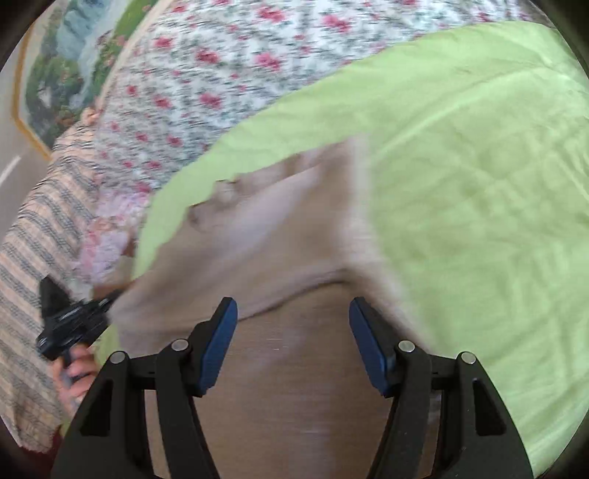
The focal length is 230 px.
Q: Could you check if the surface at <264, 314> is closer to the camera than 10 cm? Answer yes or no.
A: No
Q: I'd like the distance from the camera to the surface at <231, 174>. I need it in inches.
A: The depth is 14.4 in.
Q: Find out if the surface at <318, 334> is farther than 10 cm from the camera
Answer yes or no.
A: Yes
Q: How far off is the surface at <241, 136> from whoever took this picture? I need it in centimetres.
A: Around 38.5 cm.
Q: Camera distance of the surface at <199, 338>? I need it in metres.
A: Maybe 0.080 m.
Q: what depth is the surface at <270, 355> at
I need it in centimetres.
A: 15.1 cm.
